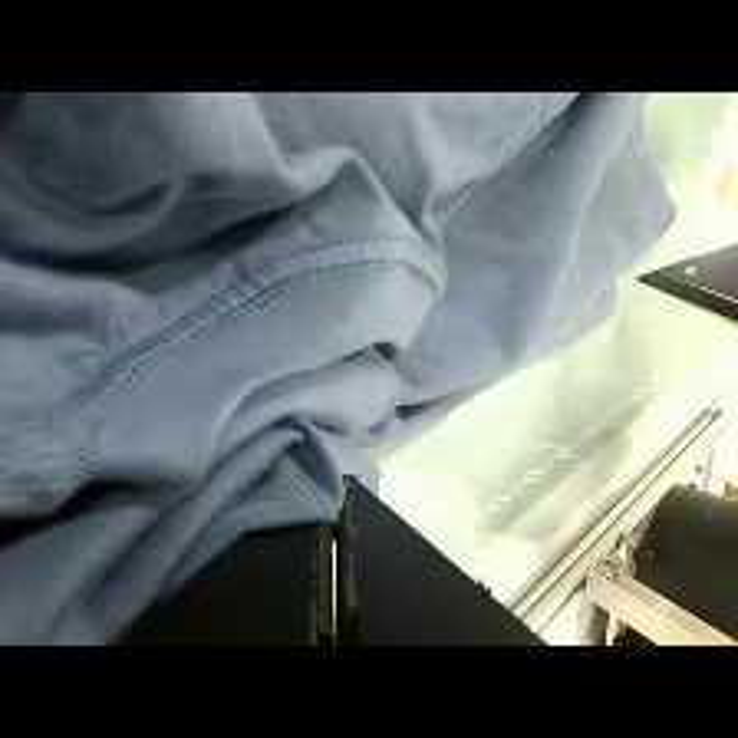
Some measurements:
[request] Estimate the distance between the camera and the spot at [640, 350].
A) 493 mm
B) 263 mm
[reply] A)
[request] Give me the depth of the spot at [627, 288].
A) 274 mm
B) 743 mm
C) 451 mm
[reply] C)
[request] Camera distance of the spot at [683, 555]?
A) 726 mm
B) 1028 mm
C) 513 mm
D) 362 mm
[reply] C)
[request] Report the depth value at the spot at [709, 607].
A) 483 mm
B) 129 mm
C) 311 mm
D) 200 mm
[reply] A)
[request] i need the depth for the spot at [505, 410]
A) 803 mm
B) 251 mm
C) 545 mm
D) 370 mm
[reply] D)
